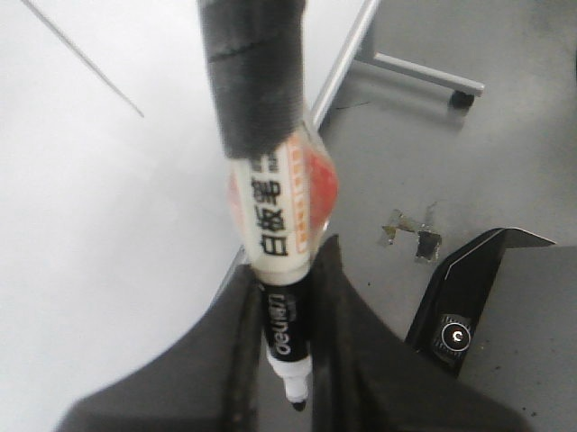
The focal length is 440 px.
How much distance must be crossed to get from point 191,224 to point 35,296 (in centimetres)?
11.6

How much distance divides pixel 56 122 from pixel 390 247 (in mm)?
927

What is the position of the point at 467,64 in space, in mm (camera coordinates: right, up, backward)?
(496, 367, -1239)

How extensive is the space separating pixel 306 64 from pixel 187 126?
13.6cm

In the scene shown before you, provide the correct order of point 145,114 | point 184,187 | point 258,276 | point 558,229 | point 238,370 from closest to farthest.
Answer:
point 238,370
point 258,276
point 145,114
point 184,187
point 558,229

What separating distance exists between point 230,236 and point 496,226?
0.89 m

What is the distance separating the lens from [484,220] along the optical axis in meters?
1.09

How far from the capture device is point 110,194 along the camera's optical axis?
0.31 metres

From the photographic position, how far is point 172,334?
36.1 cm

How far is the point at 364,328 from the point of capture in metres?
0.09

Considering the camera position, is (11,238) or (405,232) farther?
(405,232)

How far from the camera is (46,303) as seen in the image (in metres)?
0.29

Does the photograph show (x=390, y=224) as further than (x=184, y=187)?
Yes

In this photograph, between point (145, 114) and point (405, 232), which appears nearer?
point (145, 114)

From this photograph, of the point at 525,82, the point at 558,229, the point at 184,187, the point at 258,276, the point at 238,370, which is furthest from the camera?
the point at 525,82

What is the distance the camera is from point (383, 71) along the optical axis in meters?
1.28

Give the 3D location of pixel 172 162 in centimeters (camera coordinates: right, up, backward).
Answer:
(-8.8, 2.6, -33.5)

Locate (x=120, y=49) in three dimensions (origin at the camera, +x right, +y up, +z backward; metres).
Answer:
(-0.114, 0.099, -0.301)

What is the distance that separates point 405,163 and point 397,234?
0.20m

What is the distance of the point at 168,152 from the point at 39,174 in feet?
0.28

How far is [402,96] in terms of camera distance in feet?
4.06

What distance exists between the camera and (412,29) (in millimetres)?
1310

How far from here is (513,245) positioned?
2.992 feet
